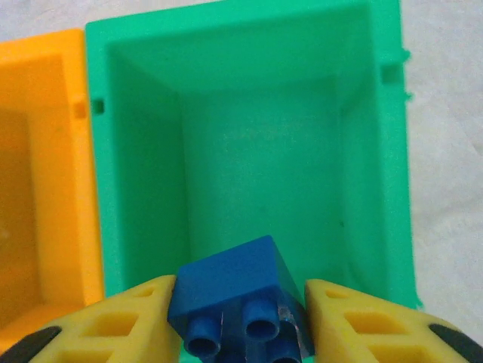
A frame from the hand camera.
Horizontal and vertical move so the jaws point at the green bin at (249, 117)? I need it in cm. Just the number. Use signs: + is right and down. (+0.5, -2.7)
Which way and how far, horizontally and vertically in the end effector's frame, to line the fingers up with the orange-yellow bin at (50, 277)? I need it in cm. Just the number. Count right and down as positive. (-14.1, +8.8)
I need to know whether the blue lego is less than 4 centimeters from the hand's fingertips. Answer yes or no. yes
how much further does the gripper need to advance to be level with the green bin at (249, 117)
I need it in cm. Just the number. 11.7
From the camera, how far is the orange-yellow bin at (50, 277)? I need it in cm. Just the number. 21.9
